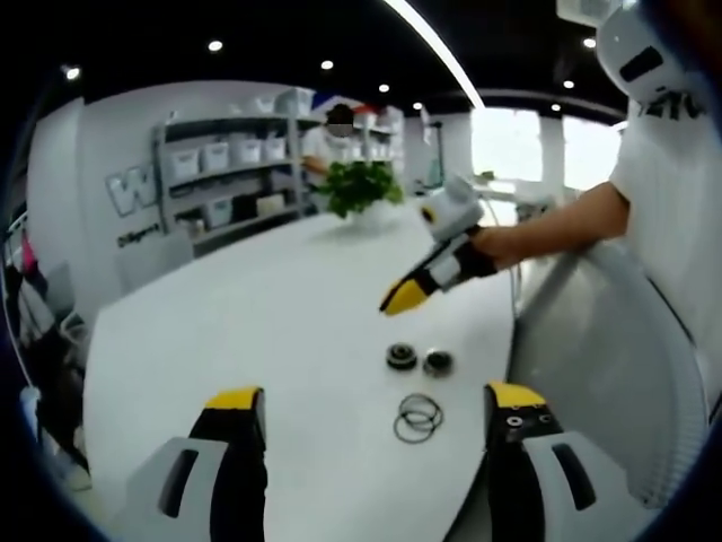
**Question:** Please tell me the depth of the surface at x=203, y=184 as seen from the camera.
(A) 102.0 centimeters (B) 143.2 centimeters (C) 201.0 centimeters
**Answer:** C

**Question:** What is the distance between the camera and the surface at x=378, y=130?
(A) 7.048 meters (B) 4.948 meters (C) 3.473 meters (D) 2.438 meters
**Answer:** C

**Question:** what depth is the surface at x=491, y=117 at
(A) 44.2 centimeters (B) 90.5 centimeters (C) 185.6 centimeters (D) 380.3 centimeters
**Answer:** D

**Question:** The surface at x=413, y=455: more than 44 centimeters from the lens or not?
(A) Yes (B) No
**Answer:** B

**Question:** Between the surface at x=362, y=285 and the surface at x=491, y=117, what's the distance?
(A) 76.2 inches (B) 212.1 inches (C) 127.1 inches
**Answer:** B

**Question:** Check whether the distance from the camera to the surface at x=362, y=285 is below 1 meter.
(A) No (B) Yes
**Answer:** B

